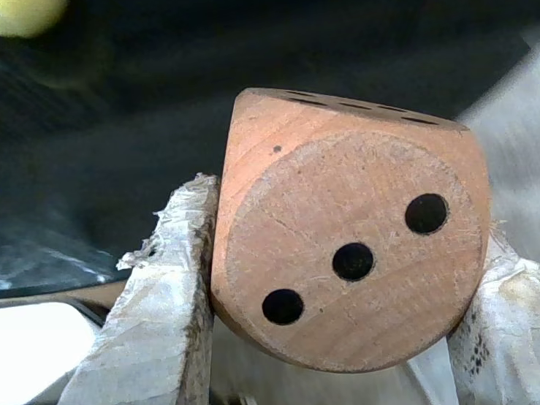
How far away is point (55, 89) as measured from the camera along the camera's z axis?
0.291 metres

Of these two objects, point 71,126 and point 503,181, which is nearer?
point 71,126

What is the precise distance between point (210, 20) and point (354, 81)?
95mm

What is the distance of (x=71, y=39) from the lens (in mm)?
297

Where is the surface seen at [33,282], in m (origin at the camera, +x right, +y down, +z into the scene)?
(-0.132, 0.045, 0.265)

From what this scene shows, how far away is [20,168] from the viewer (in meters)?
0.281

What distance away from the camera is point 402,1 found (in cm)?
28.6

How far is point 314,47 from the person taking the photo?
0.930 ft

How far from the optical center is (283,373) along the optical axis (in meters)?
0.633

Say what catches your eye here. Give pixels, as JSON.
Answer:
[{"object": "tan wood die", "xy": [352, 241]}]

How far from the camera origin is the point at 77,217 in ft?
0.890

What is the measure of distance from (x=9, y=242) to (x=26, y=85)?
96mm

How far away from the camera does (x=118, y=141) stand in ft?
0.916

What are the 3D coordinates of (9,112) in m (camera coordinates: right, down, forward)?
(-0.157, -0.054, 0.290)

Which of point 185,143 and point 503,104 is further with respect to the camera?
point 503,104

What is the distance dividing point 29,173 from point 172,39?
0.380 feet

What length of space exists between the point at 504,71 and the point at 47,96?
273mm
